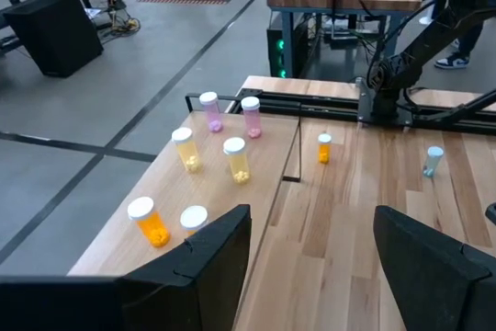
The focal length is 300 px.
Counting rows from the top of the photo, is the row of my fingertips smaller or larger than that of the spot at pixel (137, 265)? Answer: smaller
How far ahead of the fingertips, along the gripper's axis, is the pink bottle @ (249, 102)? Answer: 346mm
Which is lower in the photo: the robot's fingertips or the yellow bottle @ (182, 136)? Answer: the robot's fingertips
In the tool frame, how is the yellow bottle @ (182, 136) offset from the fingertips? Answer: left by 152mm, then down by 38mm, then forward by 278mm
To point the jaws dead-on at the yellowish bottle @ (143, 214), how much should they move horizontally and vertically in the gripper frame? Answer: left by 159mm, then down by 91mm
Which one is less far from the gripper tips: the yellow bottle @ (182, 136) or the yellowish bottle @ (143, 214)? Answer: the yellowish bottle
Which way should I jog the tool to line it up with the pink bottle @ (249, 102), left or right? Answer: left
